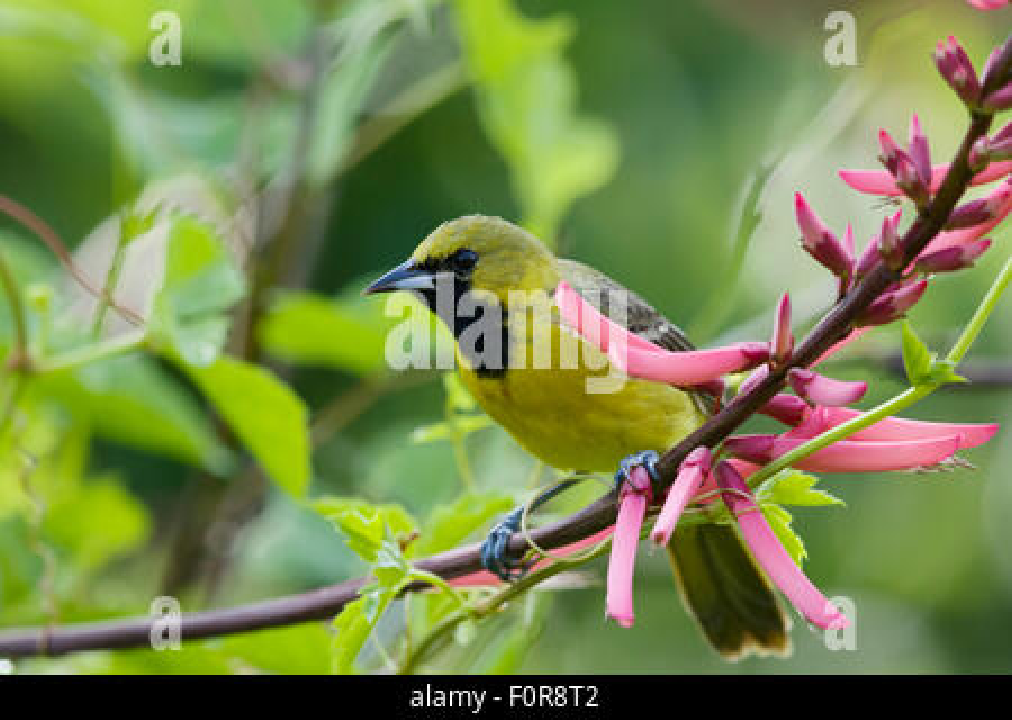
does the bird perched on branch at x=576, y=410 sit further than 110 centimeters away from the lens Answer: No
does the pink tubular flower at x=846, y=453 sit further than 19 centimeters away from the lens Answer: Yes
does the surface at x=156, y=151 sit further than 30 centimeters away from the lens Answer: Yes
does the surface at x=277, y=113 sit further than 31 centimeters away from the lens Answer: Yes
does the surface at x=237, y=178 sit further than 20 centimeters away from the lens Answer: Yes
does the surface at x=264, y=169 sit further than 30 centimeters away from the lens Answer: Yes
